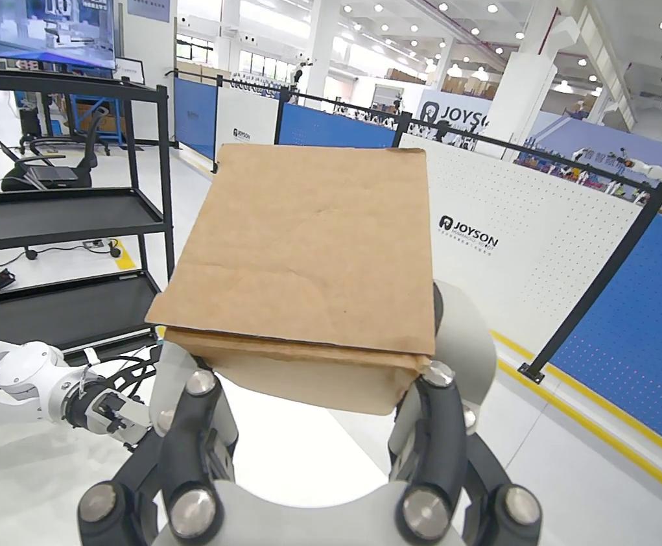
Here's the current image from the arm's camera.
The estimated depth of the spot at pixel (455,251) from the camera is 173.9 centimeters.
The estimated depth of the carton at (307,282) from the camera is 9.3 centimeters.
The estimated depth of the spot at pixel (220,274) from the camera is 9.5 centimeters.
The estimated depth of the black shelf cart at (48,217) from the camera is 78.1 centimeters.
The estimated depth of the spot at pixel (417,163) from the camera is 11.3 centimeters.
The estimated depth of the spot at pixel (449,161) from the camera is 165.8 centimeters.
